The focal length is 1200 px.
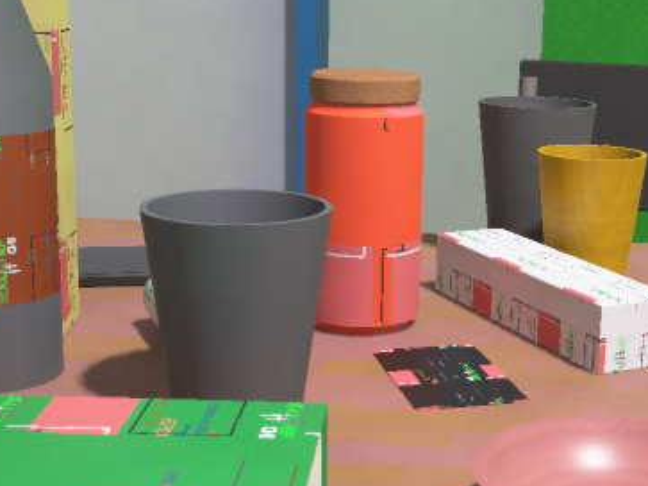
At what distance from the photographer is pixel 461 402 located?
53.6cm

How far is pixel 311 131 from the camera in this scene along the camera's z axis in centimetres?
62.7

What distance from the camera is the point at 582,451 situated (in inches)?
17.58

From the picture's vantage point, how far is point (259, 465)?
386mm

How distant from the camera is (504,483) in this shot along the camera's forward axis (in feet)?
1.378

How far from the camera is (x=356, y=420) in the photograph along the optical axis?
518 mm

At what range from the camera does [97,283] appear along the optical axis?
731 millimetres
